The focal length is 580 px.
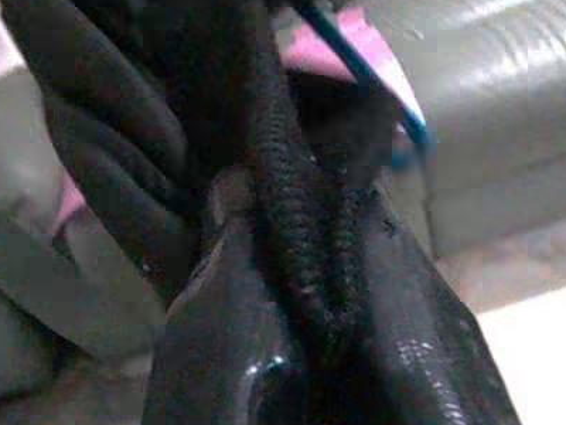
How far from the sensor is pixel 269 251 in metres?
0.07

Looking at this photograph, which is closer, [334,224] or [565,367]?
[334,224]

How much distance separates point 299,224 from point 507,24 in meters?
0.90

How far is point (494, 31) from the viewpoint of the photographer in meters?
0.84

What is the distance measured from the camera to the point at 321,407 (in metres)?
0.07

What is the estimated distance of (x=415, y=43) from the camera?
88.4 cm

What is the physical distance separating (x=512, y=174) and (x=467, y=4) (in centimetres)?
28.9

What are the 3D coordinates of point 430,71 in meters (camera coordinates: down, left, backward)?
(-0.205, -0.214, -0.827)

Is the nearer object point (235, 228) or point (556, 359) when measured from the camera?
point (235, 228)

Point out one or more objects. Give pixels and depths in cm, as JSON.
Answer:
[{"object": "black fabric", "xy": [159, 81], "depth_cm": 14.3}]

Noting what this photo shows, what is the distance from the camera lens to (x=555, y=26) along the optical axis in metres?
0.81

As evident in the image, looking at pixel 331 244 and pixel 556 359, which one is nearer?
pixel 331 244

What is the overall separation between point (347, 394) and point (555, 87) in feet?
2.81

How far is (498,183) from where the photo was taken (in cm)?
91.2

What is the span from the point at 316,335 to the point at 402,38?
36.06 inches

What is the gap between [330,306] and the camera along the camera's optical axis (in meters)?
0.06

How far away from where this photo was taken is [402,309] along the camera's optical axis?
60mm

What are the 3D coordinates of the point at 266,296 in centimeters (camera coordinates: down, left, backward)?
(0.9, 0.2, -6.1)
